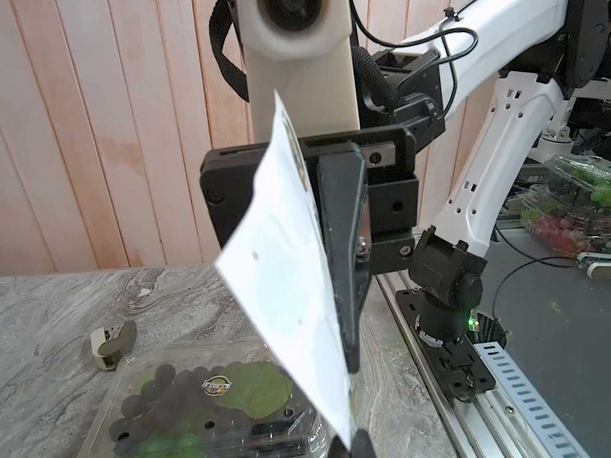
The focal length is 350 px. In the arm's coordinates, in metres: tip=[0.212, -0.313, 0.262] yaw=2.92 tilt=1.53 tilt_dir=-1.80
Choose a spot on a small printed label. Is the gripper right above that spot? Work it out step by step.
Small printed label: at (217, 386)
Spot straight below the gripper: (351, 446)
Error right in the image ≈ -0.120 m
Error up in the image ≈ 0.160 m
Image right, in the arm's axes = (cos(yaw), sin(yaw)) = (cos(2.92), sin(2.92)) = (-0.976, 0.220)
Image up, in the arm's axes = (-sin(yaw), cos(yaw)) = (-0.220, -0.976)
Move = error right * image right + error up * image up = -0.120 * (-0.976, 0.220) + 0.160 * (-0.220, -0.976) = (0.082, -0.183) m
Target = tip + move = (0.212, -0.313) + (0.082, -0.183) = (0.294, -0.496) m
Length of the move = sqrt(0.082^2 + (-0.183)^2) = 0.201 m
Lined up (within 0.02 m)? 0.201 >= 0.02, so no
